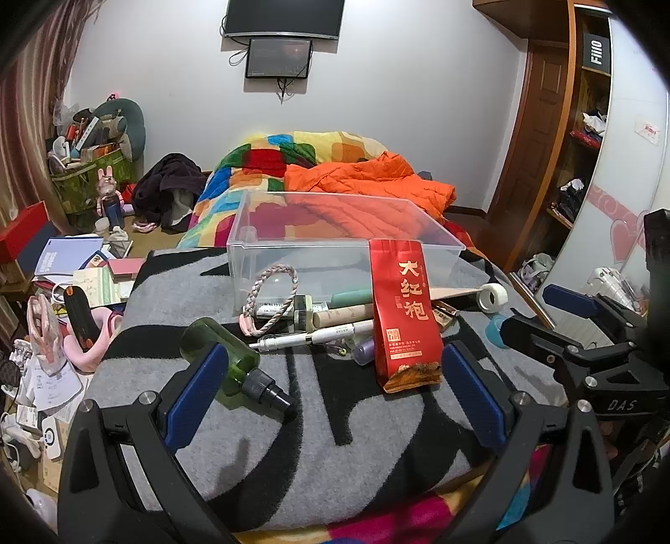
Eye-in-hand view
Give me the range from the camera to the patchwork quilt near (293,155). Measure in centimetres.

87.0 cm

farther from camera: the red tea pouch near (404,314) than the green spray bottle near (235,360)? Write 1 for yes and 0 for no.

1

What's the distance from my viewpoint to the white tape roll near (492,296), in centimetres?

29.0 cm

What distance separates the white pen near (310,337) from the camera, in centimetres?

21.0 cm

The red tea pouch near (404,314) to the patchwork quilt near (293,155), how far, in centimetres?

83.3 cm

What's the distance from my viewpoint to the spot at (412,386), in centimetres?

18.1 cm

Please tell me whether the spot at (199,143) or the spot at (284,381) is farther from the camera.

The spot at (199,143)

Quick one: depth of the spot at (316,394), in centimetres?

18.2 cm

